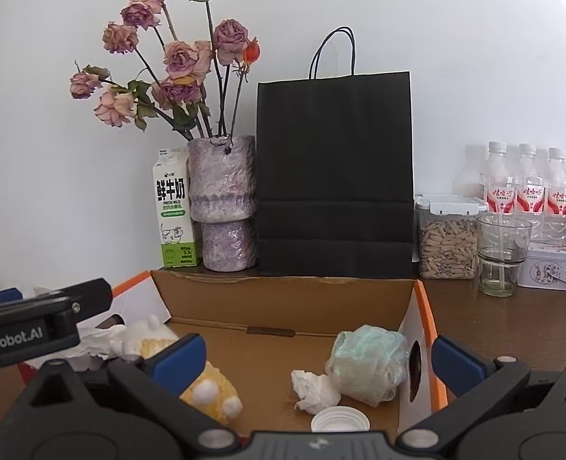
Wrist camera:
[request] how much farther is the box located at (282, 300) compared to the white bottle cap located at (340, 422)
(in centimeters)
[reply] About 16.2cm.
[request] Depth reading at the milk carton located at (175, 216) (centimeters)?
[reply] About 66.3cm.
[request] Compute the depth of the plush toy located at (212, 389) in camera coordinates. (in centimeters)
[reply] About 19.2cm.
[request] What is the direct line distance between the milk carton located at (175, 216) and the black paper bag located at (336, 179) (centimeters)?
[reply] About 32.5cm.
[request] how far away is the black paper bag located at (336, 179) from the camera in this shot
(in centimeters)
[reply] About 53.9cm.
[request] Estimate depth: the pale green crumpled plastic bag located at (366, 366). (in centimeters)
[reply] About 24.4cm.
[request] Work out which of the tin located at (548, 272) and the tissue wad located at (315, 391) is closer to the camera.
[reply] The tissue wad.
